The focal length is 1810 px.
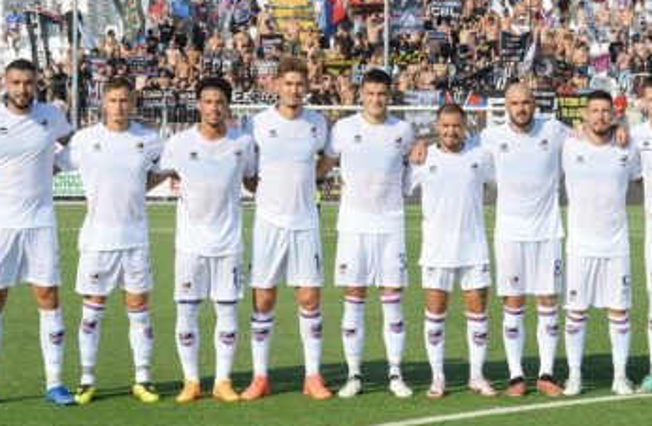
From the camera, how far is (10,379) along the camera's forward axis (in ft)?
45.0

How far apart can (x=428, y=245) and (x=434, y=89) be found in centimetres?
2887

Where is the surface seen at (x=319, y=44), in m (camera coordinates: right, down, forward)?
(-0.17, -4.18, 44.94)

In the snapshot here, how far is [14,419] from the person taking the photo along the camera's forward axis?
1192 cm

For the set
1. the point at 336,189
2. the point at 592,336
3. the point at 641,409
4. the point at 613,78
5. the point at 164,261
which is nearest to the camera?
the point at 641,409

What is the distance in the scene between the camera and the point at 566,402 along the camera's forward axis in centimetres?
1233

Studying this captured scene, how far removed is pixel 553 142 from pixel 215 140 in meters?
2.40

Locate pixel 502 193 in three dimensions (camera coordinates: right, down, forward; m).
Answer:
(1.26, -0.14, 12.95)

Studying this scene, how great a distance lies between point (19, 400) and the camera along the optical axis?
1270cm

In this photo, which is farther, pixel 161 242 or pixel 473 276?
pixel 161 242

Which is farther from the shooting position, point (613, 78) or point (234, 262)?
point (613, 78)

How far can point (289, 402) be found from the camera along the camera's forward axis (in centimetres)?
1247

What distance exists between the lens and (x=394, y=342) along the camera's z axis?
42.5 feet

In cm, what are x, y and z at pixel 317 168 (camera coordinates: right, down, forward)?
(-6, -32, 1304)

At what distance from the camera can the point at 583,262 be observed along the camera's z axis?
12.9 metres

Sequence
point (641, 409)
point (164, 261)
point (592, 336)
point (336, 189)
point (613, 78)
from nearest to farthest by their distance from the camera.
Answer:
point (641, 409) < point (592, 336) < point (164, 261) < point (336, 189) < point (613, 78)

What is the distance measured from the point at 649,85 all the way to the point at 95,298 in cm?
414

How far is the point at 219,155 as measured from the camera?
1263 cm

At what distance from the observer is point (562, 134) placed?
13.0 metres

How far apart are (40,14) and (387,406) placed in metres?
33.0

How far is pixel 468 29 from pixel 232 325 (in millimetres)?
34611

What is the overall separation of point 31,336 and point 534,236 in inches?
220

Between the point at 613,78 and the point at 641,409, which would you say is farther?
the point at 613,78
